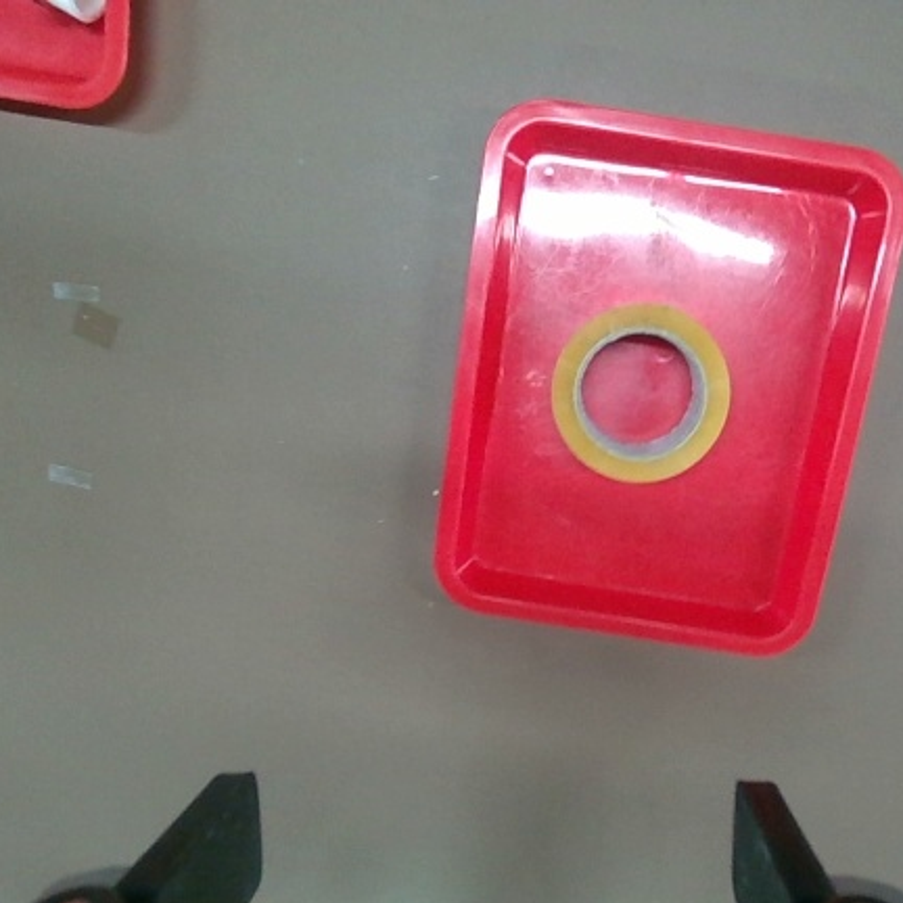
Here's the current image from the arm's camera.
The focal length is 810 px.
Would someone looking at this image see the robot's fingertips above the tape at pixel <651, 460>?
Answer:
No.
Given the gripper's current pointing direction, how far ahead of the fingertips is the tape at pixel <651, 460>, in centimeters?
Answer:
About 39.7 cm.
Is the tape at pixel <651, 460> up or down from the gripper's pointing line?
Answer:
Up.
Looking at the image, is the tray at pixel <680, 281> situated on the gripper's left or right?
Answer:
Right.
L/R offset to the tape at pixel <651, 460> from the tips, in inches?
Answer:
Right by 3.1 in.
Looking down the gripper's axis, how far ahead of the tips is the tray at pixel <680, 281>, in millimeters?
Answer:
About 390 mm.
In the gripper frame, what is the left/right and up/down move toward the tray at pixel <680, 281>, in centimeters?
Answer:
Right by 9.6 cm and up by 16.3 cm.
